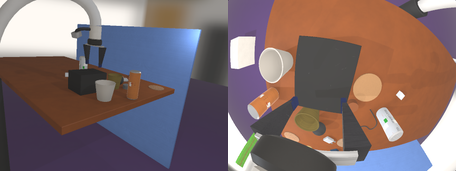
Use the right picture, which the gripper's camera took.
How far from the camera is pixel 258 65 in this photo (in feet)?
2.826

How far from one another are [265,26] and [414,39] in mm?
1519

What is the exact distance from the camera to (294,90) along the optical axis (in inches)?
10.84

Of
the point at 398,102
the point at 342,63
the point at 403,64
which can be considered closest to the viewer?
the point at 342,63

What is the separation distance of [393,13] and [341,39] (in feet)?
0.670

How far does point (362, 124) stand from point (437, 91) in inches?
20.40

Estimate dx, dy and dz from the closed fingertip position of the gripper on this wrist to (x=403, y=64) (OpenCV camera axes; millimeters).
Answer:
(259, -103, 105)

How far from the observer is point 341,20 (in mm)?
202

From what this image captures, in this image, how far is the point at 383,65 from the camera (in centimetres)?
25.7

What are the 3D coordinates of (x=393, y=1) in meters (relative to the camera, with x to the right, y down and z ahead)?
(0.678, -1.097, 0.631)

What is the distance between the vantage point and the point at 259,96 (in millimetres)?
192

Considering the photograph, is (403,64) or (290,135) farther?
(290,135)

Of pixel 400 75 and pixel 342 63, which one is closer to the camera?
pixel 342 63

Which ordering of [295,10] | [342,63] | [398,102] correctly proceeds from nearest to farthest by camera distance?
[342,63]
[295,10]
[398,102]

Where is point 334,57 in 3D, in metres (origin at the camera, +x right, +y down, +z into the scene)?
(-0.014, -0.049, 0.152)

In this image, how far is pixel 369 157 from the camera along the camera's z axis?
0.552 m

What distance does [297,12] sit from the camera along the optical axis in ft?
0.592

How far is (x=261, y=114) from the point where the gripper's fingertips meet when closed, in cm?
20.3

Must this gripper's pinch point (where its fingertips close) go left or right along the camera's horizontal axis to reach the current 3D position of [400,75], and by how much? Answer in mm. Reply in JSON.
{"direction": "right", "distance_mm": 254}

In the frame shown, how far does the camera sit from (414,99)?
0.319 metres

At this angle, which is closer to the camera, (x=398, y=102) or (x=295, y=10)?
(x=295, y=10)

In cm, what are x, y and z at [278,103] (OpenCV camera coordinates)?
(-26.2, 7.6, 29.4)

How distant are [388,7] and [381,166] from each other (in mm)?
973

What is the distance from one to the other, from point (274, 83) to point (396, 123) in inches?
17.64

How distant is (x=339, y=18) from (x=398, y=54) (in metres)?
0.219

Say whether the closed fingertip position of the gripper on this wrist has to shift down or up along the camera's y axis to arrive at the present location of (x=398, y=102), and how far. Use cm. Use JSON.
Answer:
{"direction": "down", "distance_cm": 4.2}

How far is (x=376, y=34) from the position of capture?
0.220m
